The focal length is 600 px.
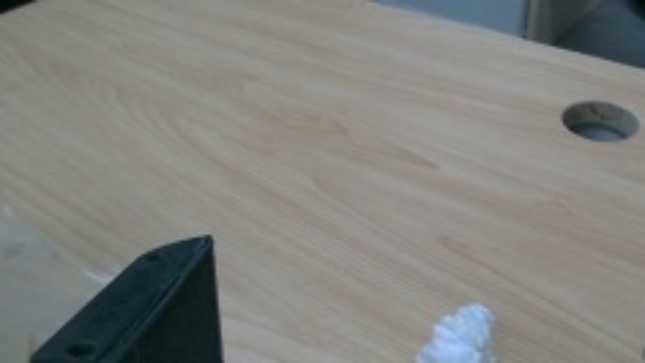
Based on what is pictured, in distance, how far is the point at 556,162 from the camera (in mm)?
354

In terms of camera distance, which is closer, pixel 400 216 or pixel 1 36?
pixel 400 216

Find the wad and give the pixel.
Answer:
(457, 350)

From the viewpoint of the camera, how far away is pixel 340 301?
0.943 feet

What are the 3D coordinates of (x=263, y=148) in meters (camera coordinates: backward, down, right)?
(-0.397, -0.021, -0.037)

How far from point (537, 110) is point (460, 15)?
1347 mm

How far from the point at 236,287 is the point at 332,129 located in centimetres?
14.5

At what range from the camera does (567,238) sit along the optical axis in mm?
302

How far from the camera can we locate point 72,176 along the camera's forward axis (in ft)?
1.300

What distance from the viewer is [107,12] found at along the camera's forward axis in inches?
23.95

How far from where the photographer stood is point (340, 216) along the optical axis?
336 millimetres

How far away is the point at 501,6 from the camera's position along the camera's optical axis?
61.88 inches

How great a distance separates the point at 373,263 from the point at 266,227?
0.067 m

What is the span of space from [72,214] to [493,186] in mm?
248

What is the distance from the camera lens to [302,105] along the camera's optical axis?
435mm

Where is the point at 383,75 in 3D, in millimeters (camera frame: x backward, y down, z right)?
(-459, -81, 48)

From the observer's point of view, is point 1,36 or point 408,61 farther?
point 1,36
